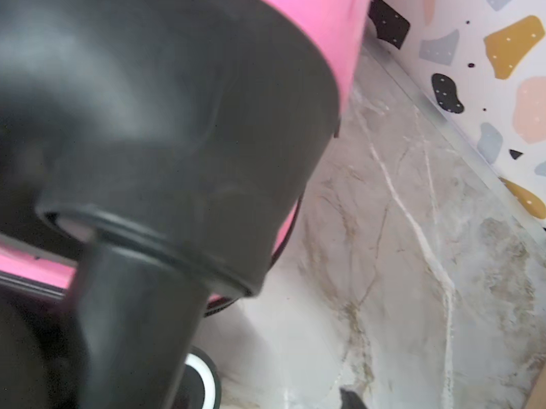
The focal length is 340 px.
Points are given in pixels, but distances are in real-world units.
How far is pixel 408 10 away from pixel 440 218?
0.209m

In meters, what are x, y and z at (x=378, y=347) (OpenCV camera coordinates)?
(0.086, 0.110, 0.282)

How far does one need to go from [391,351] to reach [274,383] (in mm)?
102

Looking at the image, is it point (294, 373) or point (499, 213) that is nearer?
point (294, 373)

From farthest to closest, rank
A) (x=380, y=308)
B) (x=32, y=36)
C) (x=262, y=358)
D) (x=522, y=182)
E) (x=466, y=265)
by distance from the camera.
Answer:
1. (x=522, y=182)
2. (x=466, y=265)
3. (x=380, y=308)
4. (x=262, y=358)
5. (x=32, y=36)

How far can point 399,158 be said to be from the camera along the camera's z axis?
0.346 metres

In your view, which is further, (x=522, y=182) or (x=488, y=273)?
(x=522, y=182)

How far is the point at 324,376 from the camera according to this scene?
10.40 inches

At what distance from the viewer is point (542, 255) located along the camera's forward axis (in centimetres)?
35.0

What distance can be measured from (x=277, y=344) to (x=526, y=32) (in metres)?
0.328

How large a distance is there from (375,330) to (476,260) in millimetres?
126

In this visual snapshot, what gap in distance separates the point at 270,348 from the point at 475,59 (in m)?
0.325

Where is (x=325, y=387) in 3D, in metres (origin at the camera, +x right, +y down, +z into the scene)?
(0.040, 0.132, 0.262)

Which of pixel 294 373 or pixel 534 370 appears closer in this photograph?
pixel 294 373

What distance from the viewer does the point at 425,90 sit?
407mm

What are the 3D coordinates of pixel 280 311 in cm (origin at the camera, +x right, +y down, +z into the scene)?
(0.5, 8.0, 27.2)

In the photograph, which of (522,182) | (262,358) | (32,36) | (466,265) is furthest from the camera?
(522,182)

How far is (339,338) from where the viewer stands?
0.905 ft

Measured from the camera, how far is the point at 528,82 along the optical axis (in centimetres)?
32.8

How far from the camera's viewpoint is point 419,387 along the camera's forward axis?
27.9cm

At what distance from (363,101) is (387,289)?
178 millimetres

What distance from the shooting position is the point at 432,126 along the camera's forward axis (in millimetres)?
370

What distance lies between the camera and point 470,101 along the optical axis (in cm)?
37.6
